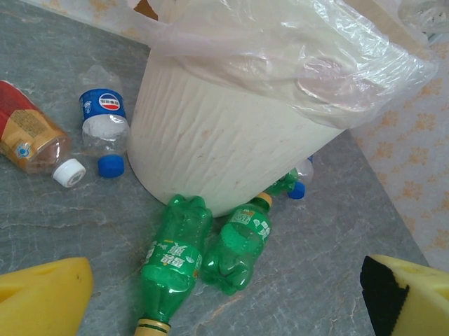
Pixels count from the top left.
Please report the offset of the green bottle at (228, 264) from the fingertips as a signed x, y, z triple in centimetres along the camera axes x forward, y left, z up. (21.8, -0.7, -7.4)
